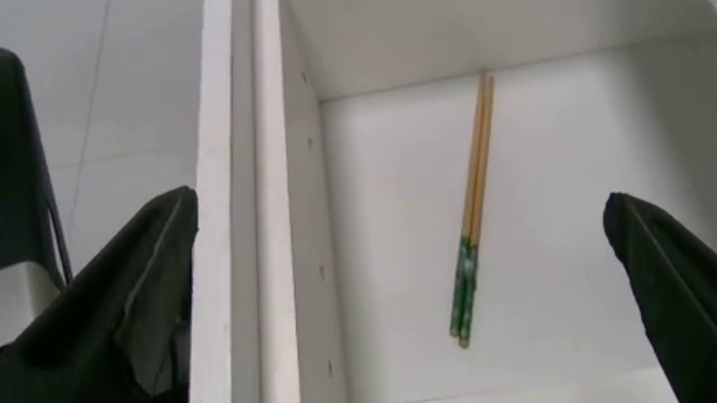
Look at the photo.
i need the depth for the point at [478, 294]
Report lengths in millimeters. Looks like 386 millimetres.
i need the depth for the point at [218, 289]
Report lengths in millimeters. Looks like 227 millimetres.
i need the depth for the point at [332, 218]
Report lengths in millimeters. Looks like 436 millimetres.
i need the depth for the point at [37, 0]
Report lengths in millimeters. Looks like 1319 millimetres.
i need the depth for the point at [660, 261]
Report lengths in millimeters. Looks like 105 millimetres.
